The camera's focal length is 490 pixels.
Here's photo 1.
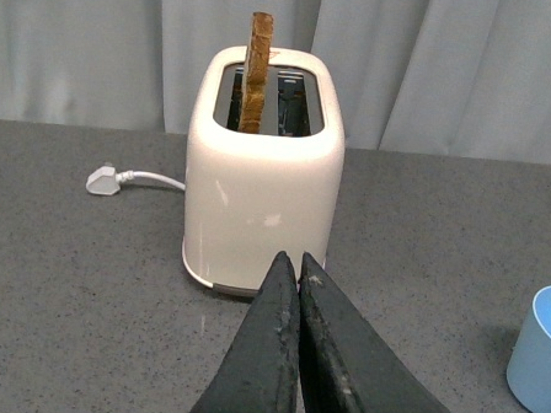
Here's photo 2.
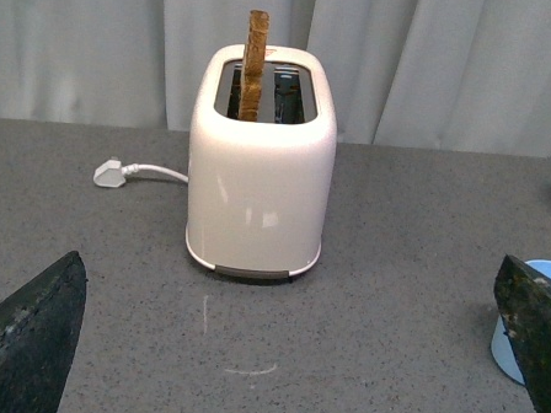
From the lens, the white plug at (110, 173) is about 57 cm away.
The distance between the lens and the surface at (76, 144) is 66 cm.
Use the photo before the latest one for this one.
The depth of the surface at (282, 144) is 37 cm.
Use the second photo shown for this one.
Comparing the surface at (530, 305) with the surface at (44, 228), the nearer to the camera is the surface at (530, 305).
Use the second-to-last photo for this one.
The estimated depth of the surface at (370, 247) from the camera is 53 cm.
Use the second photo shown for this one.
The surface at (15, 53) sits 65 cm from the camera.
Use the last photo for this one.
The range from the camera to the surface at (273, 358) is 41 cm.
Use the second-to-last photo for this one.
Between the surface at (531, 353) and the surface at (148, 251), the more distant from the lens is the surface at (148, 251).
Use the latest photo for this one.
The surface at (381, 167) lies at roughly 68 cm from the camera.
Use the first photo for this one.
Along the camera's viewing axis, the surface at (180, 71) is 62 cm out.
